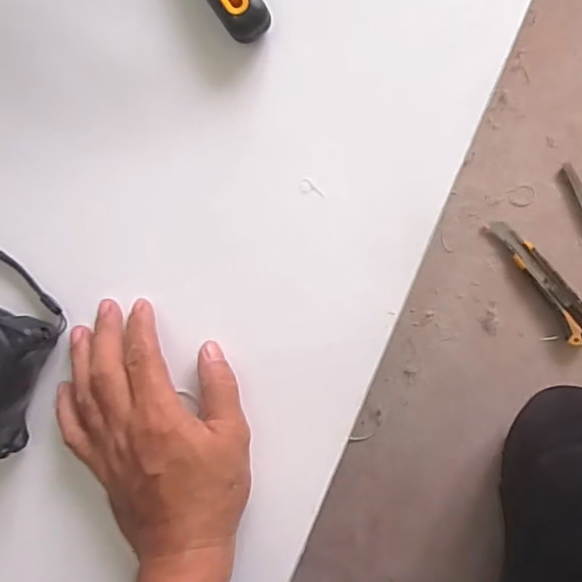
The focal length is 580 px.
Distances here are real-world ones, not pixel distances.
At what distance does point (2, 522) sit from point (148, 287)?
0.596 feet

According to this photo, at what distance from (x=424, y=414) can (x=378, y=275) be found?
347mm

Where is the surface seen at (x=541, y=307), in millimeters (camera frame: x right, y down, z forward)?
(295, 19, 642)

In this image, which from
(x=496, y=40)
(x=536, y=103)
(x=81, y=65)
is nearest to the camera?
(x=496, y=40)

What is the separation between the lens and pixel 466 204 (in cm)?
64.8

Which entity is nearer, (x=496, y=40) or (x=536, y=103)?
(x=496, y=40)

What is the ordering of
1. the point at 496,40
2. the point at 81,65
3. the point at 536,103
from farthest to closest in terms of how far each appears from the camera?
the point at 536,103 > the point at 81,65 > the point at 496,40

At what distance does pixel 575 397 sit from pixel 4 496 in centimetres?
48.9

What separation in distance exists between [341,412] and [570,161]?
0.444 metres

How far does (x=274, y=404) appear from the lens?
0.397 meters

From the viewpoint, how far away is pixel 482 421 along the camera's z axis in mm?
673

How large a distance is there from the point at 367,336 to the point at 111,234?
184mm

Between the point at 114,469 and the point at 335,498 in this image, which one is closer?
the point at 114,469

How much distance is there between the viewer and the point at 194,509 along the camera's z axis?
1.182 feet

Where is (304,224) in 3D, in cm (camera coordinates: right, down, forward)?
(1.3, -4.6, 39.4)

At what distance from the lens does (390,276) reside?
381mm

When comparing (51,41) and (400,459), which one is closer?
(51,41)

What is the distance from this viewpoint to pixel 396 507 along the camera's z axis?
0.684 metres

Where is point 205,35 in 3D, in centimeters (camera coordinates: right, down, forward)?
(-5.2, -16.8, 38.8)

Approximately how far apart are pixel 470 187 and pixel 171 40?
0.383 meters

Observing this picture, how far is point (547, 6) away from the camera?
0.612 m

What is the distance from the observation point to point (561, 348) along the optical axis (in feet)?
2.099

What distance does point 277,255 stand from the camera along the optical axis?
399 mm
